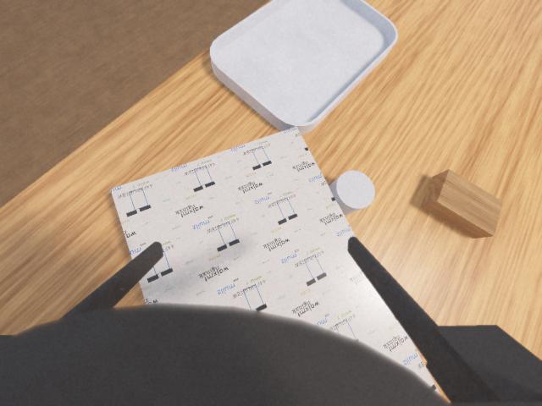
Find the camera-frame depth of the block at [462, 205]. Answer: It's about 8.2 inches away.
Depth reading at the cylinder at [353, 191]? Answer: Around 7.5 inches.
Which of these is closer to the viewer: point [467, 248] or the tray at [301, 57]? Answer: The closer one is point [467, 248].
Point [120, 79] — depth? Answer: Maybe 41.8 inches.
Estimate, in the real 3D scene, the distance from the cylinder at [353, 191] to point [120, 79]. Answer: It's about 52.1 inches.
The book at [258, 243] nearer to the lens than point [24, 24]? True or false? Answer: True
